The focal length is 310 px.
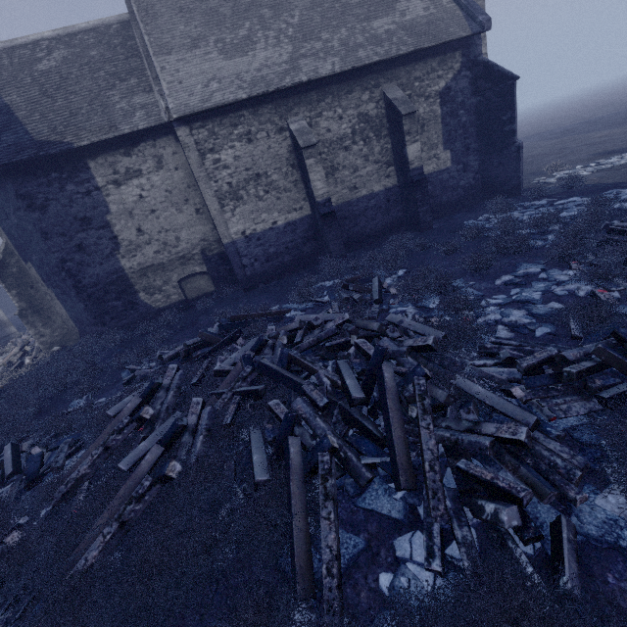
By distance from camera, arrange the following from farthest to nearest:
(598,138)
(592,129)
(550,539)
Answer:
1. (592,129)
2. (598,138)
3. (550,539)

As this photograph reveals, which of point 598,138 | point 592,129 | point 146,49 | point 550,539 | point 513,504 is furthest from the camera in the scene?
point 592,129

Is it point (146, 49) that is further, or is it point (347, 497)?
point (146, 49)

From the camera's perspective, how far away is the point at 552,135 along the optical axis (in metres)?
32.2

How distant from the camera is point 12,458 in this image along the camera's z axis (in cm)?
662

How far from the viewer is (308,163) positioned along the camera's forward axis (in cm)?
1215

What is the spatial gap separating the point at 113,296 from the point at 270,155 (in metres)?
8.78

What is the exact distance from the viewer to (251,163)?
41.0ft

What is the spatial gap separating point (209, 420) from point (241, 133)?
11.0m

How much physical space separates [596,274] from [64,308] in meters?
18.7

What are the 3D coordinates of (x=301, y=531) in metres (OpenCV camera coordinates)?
(-0.14, 2.46, 3.54)

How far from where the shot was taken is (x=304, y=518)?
12.0 feet

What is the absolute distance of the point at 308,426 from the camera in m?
5.30

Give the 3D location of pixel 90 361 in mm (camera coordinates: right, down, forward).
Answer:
(-7509, 1634, 10562)

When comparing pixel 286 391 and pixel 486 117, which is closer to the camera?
pixel 286 391

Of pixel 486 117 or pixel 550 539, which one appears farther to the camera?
pixel 486 117

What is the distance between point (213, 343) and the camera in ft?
29.2

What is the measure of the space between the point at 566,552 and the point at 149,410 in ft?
21.6

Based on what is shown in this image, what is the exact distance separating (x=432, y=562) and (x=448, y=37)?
672 inches

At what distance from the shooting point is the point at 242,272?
45.1 ft

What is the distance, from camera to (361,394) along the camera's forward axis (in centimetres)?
496

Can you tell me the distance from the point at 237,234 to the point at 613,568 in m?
13.2

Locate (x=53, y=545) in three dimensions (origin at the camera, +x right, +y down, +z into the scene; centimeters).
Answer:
(-364, 324, 438)
